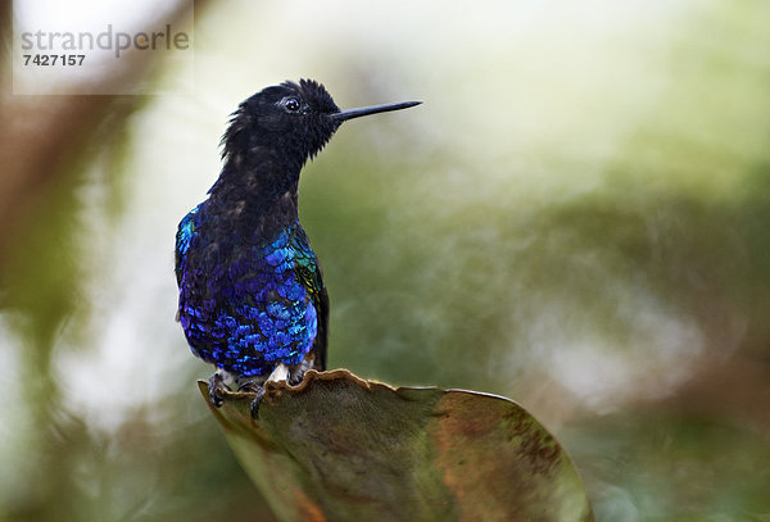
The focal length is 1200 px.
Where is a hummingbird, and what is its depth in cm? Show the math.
Location: (259, 246)
Edges: (218, 405), (288, 82)
Span in the image = √((288 − 218)² + (405 − 82)²) = 330 px
Actual span ≈ 6.9 cm
Depth = focal length × actual span ÷ span in the image = 1200 × 6.9 ÷ 330 = 25.1 cm
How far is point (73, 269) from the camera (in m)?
0.329
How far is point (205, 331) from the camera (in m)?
0.246
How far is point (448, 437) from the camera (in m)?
0.187
